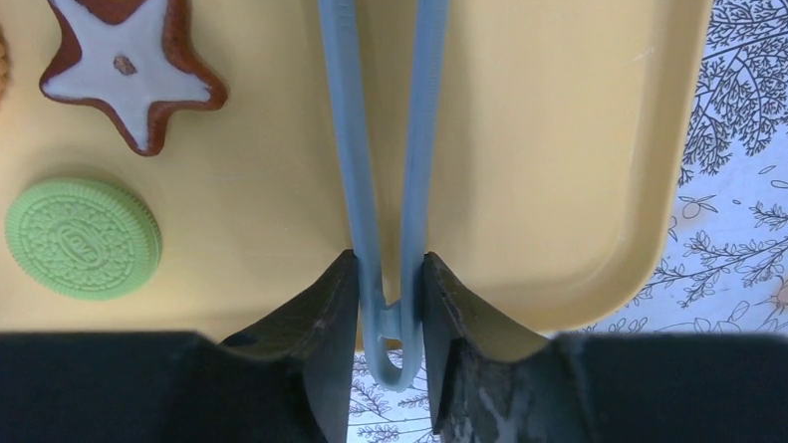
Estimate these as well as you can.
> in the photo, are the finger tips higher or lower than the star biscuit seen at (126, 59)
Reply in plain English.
In the photo, the finger tips appear lower than the star biscuit seen at (126, 59).
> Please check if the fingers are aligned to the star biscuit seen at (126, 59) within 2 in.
No.
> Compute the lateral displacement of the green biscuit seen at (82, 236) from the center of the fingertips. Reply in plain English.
Measured left/right from the fingertips, the green biscuit seen at (82, 236) sits 3.9 in to the left.
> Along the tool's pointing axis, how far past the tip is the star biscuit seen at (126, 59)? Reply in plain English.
Moving straight along its axis, the tool tip reaches the level of the star biscuit seen at (126, 59) after 0.8 in.
